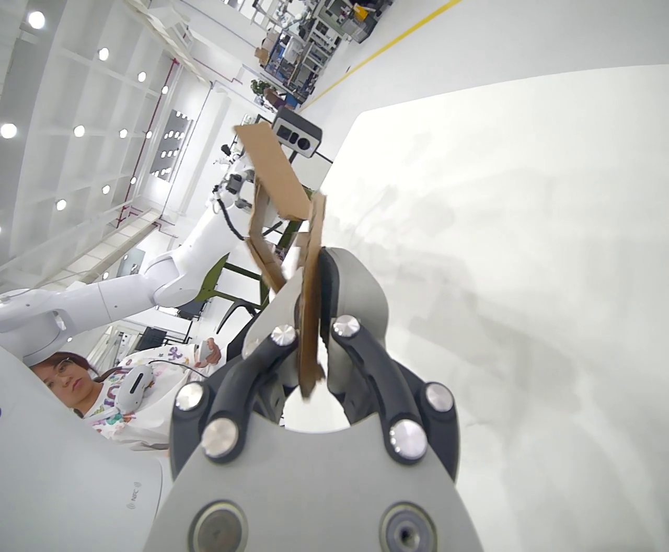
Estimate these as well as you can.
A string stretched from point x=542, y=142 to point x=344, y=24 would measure 356cm.
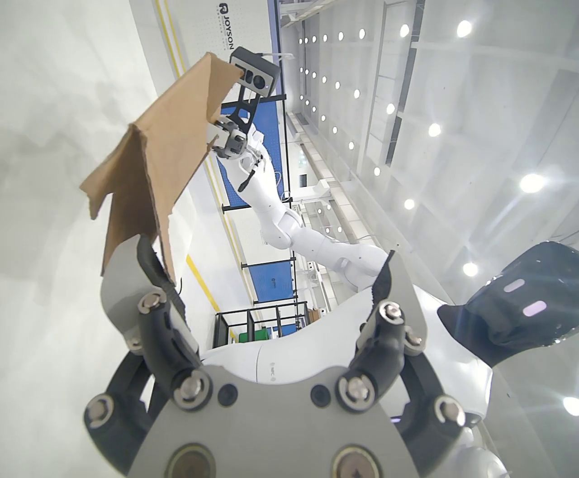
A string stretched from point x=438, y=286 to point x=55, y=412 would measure 493cm.
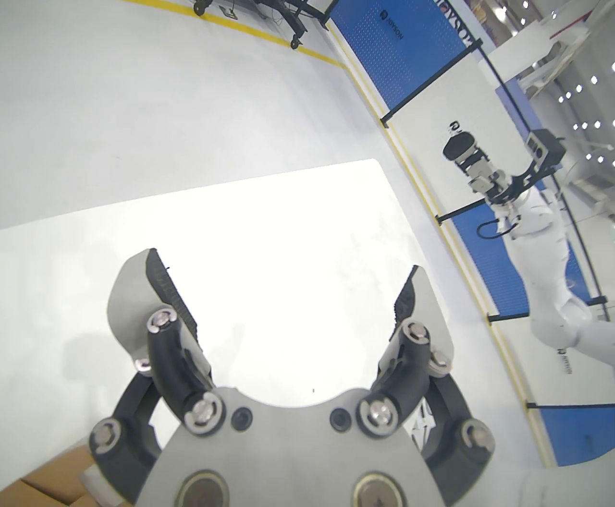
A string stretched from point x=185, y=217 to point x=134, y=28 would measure 151cm.
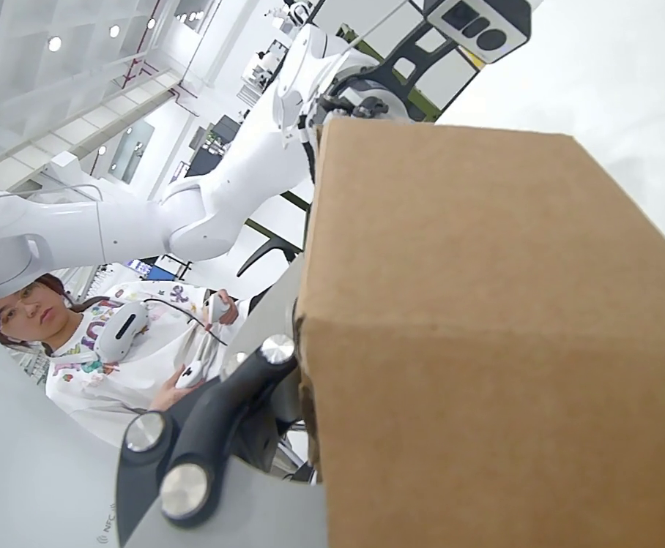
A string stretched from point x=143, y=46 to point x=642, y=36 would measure 709cm.
